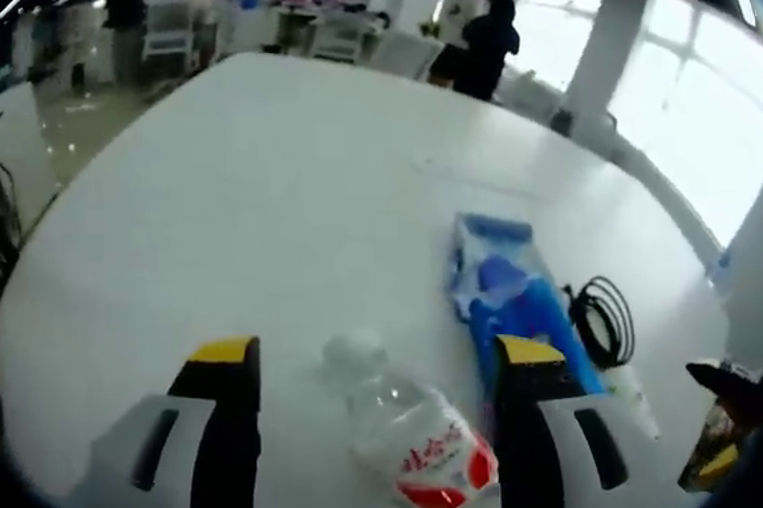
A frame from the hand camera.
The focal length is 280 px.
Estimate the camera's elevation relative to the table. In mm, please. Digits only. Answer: 176
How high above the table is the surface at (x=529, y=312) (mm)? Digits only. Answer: 44
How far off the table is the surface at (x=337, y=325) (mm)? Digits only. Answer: 0
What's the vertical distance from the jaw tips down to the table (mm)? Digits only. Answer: 58
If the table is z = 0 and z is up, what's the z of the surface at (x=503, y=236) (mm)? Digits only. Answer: 17
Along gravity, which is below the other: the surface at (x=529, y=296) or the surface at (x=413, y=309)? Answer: surface at (x=413, y=309)
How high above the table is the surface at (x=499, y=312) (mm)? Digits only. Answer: 33
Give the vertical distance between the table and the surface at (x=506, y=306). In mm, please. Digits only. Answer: 35
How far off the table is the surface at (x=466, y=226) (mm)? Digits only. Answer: 15
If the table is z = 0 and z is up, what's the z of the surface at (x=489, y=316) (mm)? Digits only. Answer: 32
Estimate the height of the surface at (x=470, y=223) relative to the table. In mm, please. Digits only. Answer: 18
